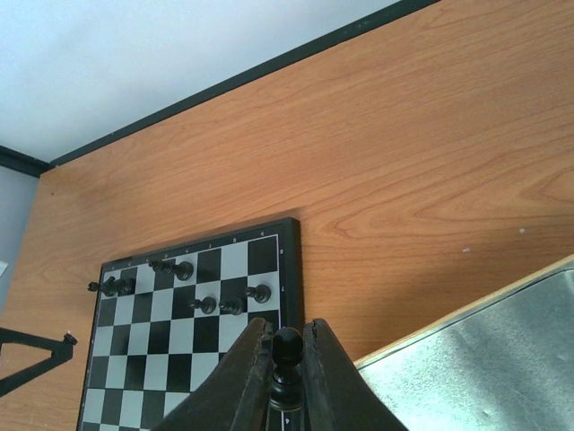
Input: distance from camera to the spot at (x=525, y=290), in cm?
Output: Around 21.5 centimetres.
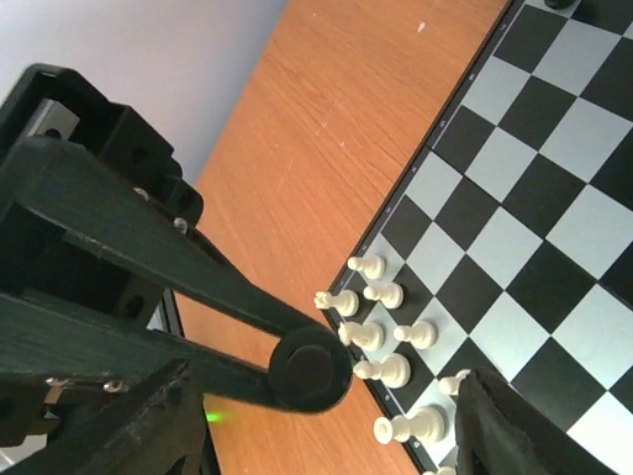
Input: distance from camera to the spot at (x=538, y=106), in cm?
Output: Around 24.3 centimetres.
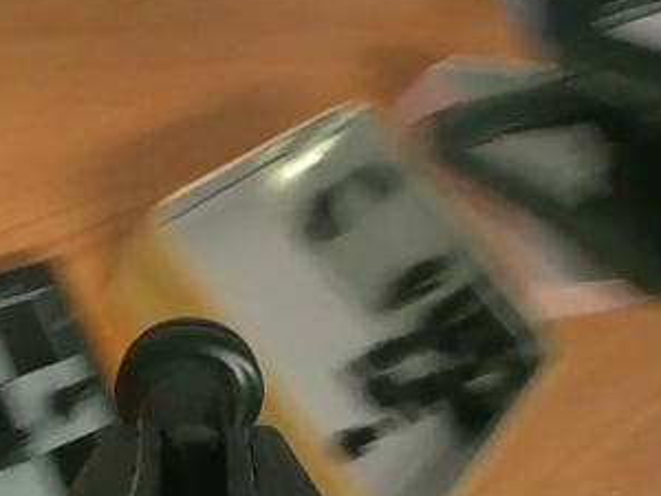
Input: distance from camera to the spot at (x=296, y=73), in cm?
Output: Around 56.8 centimetres.
